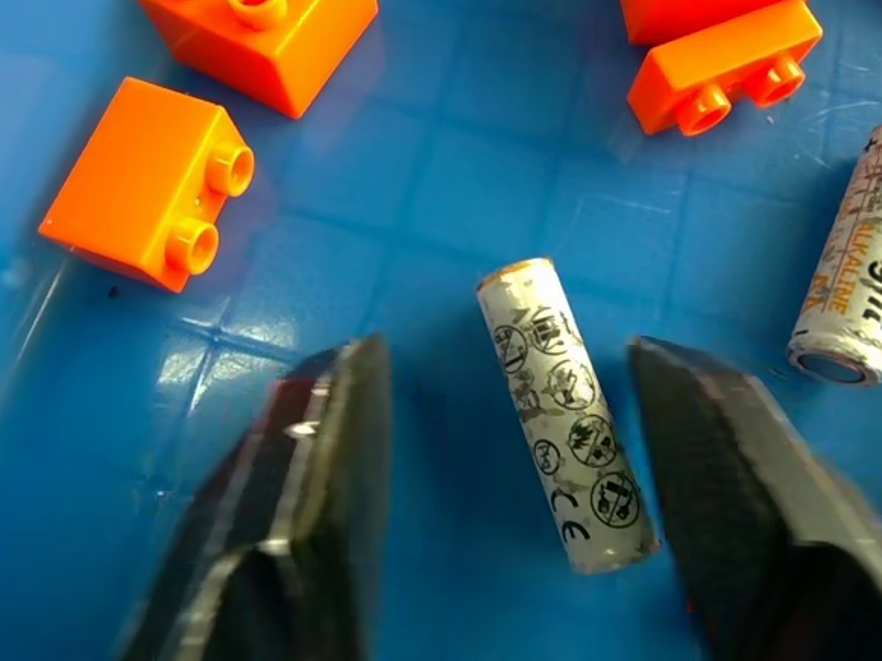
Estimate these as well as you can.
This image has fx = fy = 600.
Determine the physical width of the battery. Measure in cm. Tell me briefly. Just about 1.3 centimetres.
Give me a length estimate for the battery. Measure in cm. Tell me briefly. Estimated 4.6 centimetres.
